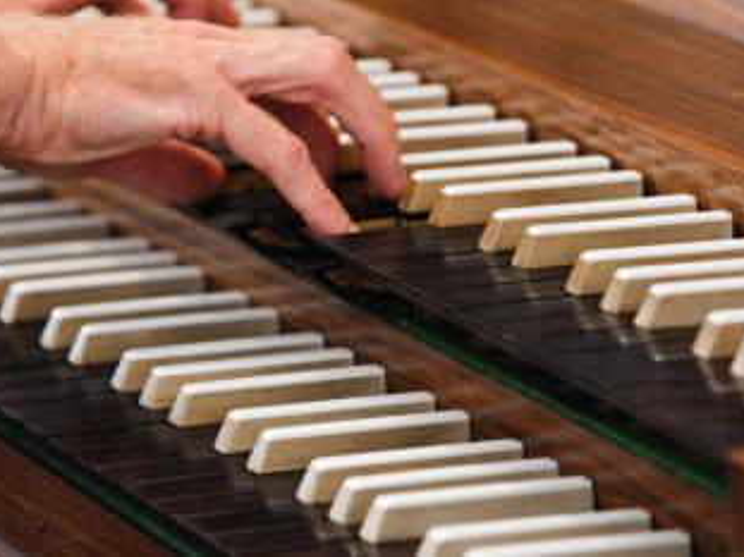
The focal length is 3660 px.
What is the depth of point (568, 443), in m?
1.214
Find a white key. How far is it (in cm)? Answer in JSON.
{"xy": [472, 505], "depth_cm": 117.6}
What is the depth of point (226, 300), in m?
1.365
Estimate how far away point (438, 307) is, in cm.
120.1
